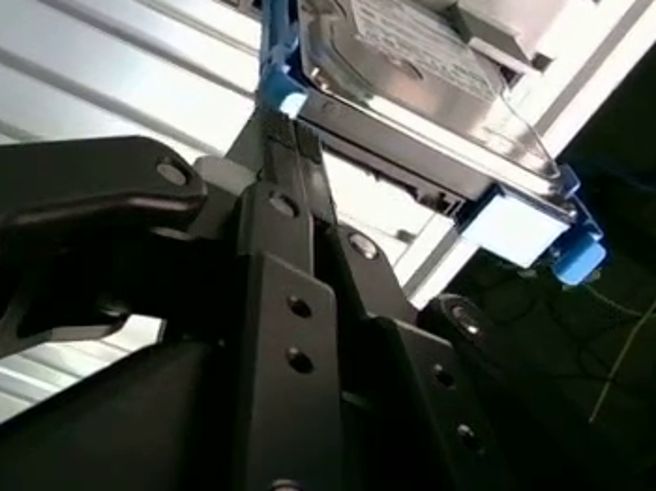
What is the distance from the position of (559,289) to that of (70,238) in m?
1.532

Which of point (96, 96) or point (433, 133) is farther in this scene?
point (96, 96)

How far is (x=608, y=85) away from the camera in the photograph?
385 millimetres

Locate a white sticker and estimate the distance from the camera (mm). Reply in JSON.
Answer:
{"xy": [409, 34], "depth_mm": 286}

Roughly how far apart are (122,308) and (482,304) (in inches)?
59.10

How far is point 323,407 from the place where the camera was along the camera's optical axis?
8.2 centimetres

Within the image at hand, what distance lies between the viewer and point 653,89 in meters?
1.290

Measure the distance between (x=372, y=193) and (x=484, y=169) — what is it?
18.8 centimetres

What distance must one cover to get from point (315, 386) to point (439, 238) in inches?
14.15

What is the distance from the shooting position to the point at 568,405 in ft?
0.386

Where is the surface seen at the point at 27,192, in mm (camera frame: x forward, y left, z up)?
(89, 38, 7)

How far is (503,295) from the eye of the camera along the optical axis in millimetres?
1552

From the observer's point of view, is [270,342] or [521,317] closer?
[270,342]

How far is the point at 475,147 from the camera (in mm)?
231

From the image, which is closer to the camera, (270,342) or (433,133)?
(270,342)

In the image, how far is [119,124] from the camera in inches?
14.97

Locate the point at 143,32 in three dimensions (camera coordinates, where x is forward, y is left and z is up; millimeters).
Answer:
(352, 90, 105)

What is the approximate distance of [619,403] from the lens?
5.705 feet
